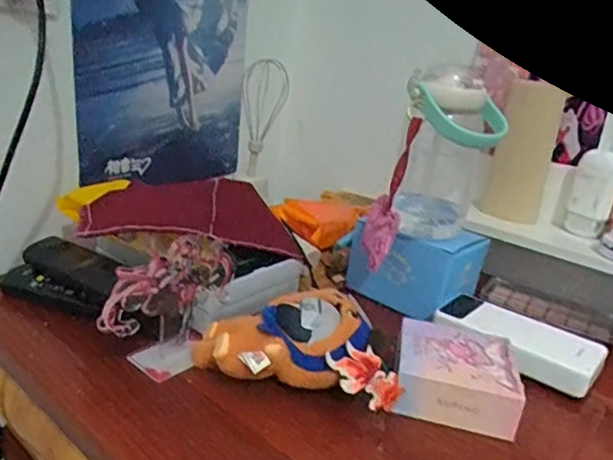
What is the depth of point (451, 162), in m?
0.549
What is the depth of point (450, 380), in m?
0.469
